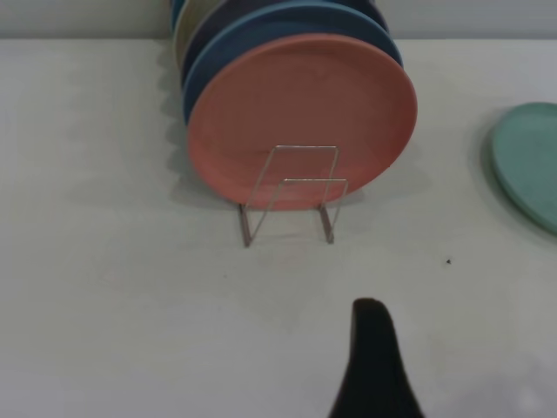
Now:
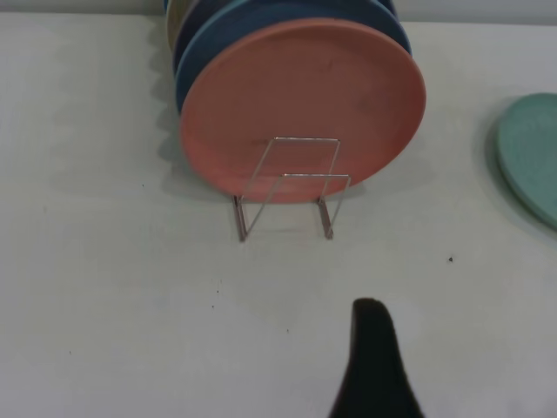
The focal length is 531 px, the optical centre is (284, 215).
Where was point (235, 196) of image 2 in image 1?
[240, 204]
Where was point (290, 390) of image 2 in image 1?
[294, 386]
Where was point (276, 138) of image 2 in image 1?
[277, 147]
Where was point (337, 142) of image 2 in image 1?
[335, 149]
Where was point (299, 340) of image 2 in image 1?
[303, 338]
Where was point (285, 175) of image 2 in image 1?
[286, 180]
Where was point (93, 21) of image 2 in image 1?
[105, 44]
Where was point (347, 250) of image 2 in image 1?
[348, 254]
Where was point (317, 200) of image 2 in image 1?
[318, 207]
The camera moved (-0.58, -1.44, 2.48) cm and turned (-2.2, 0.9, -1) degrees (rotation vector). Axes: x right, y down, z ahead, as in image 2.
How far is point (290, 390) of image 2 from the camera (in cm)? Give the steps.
Match in image 1: (294, 386)
Lens distortion: small
Without the rotation = (294, 386) rotated by (2.2, -0.9, 1) degrees = (283, 364)
Disparity in y = 364 − 390 = -26 px
Pixels from centre = 364 − 215 = 149 px
Depth = (focal length × move down − pixels from centre × move ahead) / disparity = (531 × (-1.44) − 149 × 2.48) / (-26) = (-764.64 − 369.52) / (-26) = -1134.16 / (-26) = 43.6 cm
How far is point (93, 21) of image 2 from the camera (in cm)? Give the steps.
Match in image 1: (105, 44)
Lens distortion: small
Without the rotation = (105, 44) rotated by (2.2, -0.9, 1) degrees = (96, 17)
Disparity in y = 17 − 21 = -4 px, too small to triangulate
Estimated depth ≈ 57.6 cm
